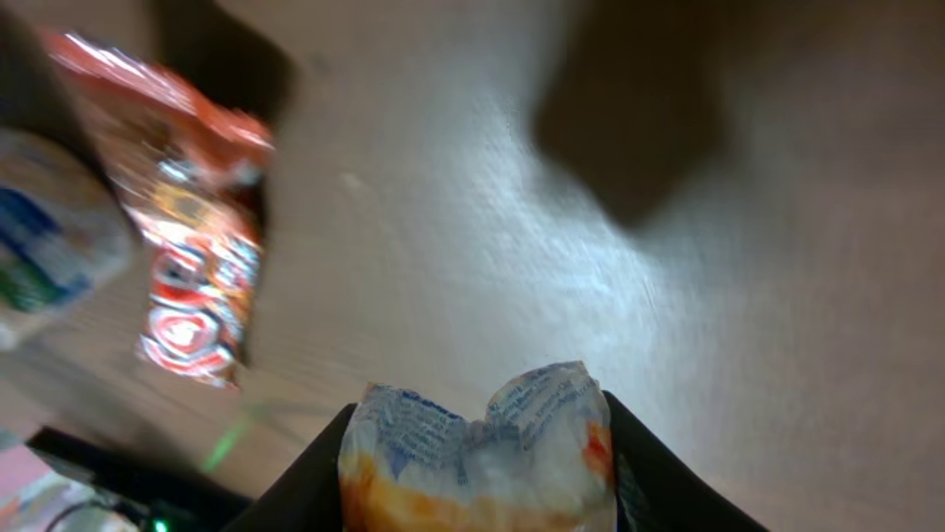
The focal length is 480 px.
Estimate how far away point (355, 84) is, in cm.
12.9
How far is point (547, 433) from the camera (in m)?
0.075
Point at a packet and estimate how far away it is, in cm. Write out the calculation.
Position in the image: (507, 473)
Endpoints: (341, 447), (610, 447)
Apparent size = 610 - 341 = 269 px
Actual size ≈ 4.2 cm
Depth = focal length × actual size / apparent size = 480 × 4.2 / 269 = 7.5 cm
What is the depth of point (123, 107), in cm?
12.6
